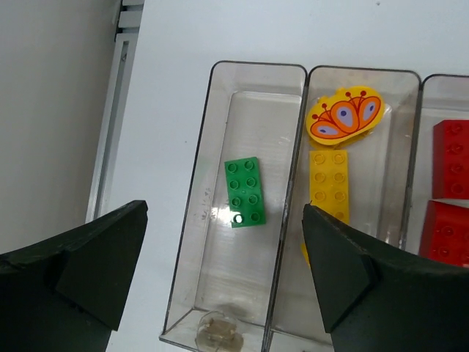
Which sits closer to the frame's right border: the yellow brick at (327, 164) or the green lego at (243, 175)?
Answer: The yellow brick
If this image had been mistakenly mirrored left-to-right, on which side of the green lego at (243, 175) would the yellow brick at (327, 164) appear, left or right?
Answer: Left
